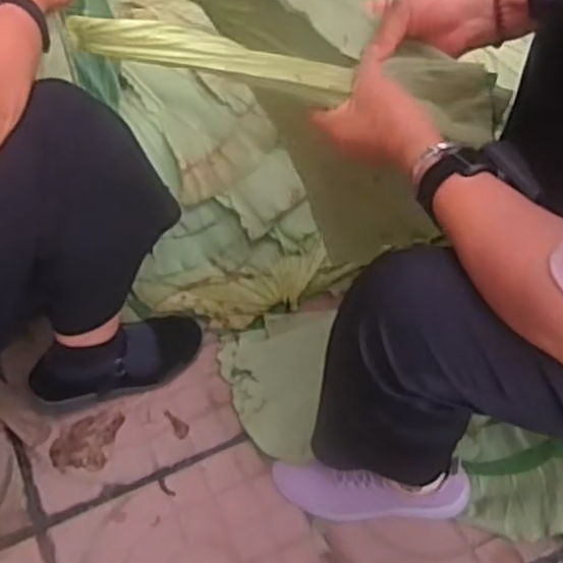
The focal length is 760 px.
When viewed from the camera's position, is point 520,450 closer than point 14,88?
No

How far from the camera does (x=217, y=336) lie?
41.80 inches

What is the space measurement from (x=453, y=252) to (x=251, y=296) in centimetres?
54.3

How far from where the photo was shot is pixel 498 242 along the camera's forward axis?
1.714 feet

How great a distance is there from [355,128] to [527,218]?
183 millimetres

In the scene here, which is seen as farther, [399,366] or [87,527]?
[87,527]

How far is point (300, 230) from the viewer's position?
1.08 metres

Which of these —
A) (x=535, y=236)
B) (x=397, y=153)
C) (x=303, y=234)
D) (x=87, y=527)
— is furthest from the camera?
(x=303, y=234)

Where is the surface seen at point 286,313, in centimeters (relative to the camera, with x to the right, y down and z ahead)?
(0.8, 4.5, 104.6)

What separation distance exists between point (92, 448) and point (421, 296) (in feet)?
1.92

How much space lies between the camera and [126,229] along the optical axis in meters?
0.81

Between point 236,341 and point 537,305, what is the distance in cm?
60.5

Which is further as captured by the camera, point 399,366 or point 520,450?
point 520,450

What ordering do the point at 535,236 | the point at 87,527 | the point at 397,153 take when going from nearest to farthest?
the point at 535,236
the point at 397,153
the point at 87,527

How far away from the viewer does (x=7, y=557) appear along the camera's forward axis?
0.90 meters

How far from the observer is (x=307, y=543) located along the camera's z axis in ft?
2.90

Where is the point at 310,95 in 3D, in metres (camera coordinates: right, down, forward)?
(0.025, -0.155, 0.647)

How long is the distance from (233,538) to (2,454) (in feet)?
1.04

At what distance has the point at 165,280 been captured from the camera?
43.14 inches

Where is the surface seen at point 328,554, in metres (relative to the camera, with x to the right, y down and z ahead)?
(0.056, 0.324, 0.876)

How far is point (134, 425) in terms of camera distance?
1.00 meters

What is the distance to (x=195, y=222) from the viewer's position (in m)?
1.08

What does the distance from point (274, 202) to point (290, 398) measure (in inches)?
10.73
